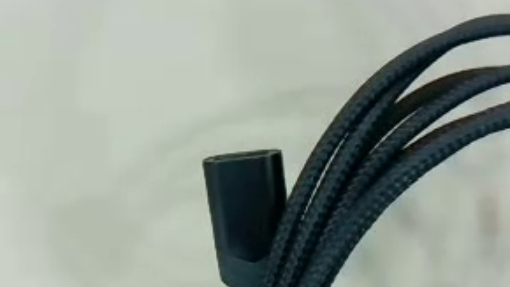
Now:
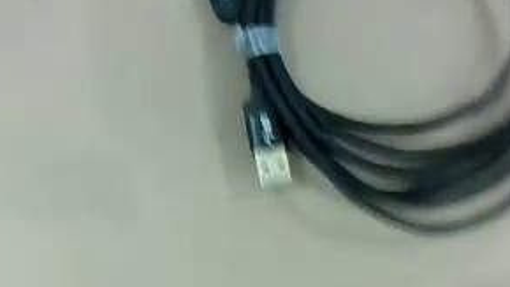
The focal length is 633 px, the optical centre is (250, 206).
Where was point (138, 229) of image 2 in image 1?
out of view
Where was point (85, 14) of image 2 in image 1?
out of view
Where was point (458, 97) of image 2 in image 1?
out of view
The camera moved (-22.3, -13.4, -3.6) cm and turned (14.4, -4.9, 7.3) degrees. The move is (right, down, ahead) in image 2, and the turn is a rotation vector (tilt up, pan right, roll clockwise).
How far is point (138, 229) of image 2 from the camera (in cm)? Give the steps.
Match in image 1: out of view, so can't triangulate
Depth by eye ≈ 25.4 cm
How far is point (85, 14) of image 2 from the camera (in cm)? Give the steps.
Match in image 1: out of view, so can't triangulate
Depth by eye ≈ 25.7 cm
